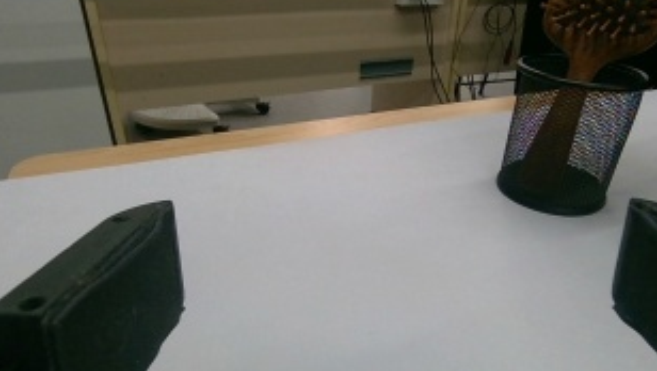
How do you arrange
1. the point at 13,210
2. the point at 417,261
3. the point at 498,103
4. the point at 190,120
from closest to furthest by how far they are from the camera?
the point at 417,261
the point at 13,210
the point at 498,103
the point at 190,120

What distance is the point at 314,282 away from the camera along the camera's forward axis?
26.4 centimetres

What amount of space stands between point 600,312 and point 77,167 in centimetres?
42.9

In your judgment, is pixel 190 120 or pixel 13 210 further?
pixel 190 120

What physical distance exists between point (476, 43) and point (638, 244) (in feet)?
5.689

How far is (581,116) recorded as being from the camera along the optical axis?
0.978 ft

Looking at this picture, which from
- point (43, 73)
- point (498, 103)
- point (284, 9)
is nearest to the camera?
point (498, 103)

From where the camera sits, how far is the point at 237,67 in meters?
1.437

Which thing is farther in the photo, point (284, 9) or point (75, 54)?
point (284, 9)

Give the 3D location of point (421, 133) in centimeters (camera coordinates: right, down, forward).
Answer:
(9.5, -5.3, 46.8)

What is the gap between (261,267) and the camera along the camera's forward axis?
277 millimetres

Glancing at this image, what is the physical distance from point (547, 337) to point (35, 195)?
35.2cm

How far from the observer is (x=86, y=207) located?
1.088 feet

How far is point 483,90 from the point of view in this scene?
176.8cm

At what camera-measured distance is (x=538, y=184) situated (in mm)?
331

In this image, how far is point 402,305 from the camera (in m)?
0.248

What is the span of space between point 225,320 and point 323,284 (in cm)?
5.7

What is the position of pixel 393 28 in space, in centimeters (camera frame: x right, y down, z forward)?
(21.9, -52.5, 154.8)

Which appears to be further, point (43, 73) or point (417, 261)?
point (43, 73)

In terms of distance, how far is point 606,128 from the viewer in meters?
0.301

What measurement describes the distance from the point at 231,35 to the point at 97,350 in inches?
55.74

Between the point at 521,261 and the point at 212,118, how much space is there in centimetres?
175.8

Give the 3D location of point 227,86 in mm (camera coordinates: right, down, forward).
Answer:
(-313, -308, 1455)
